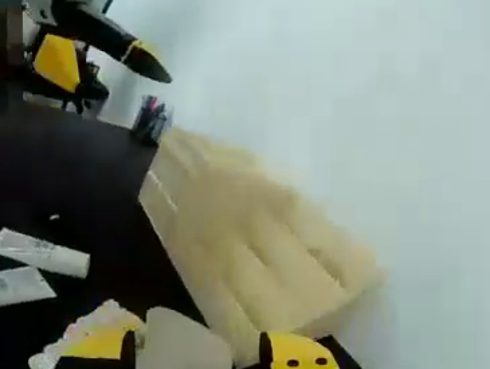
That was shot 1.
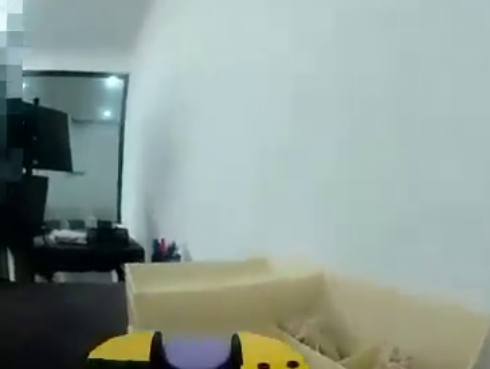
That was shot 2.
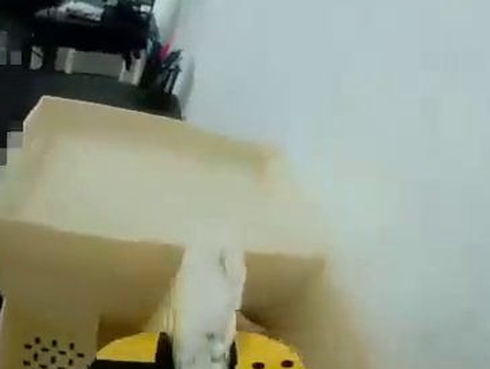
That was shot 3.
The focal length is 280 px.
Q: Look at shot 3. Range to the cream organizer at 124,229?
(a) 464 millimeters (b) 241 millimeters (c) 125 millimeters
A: (c)
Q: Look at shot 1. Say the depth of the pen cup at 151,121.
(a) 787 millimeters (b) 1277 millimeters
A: (a)
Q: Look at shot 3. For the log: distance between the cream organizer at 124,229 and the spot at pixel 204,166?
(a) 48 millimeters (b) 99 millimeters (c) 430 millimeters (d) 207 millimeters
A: (b)
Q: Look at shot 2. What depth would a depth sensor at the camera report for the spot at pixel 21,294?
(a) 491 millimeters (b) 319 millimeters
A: (a)
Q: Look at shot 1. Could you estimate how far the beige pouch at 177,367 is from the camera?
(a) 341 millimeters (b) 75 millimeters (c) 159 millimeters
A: (c)
